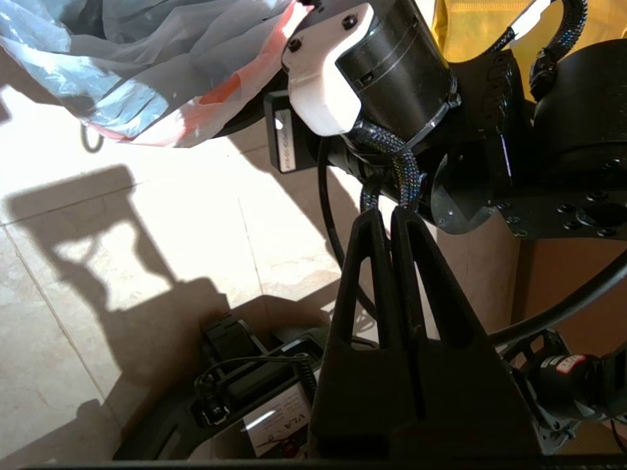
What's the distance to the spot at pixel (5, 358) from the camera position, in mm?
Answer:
About 632 mm.
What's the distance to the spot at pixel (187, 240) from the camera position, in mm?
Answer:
About 712 mm.
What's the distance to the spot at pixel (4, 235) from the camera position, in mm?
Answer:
About 579 mm.
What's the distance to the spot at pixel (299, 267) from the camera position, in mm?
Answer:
About 855 mm.
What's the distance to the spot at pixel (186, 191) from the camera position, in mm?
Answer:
About 683 mm.
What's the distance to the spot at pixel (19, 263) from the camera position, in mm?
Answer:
About 600 mm.
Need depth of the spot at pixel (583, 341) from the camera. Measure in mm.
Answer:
About 1171 mm.
